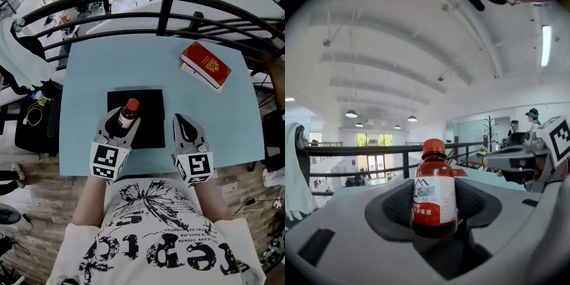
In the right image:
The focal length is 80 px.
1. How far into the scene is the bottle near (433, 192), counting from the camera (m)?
0.078 m.
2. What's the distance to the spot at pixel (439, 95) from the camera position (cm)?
About 462.5 cm from the camera.
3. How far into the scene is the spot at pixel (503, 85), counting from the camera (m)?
2.141 m from the camera.
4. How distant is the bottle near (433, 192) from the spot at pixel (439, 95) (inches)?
Somewhere around 214.5 in.
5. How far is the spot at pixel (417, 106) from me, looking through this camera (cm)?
About 589.0 cm from the camera.
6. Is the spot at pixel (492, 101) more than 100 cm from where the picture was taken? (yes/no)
yes
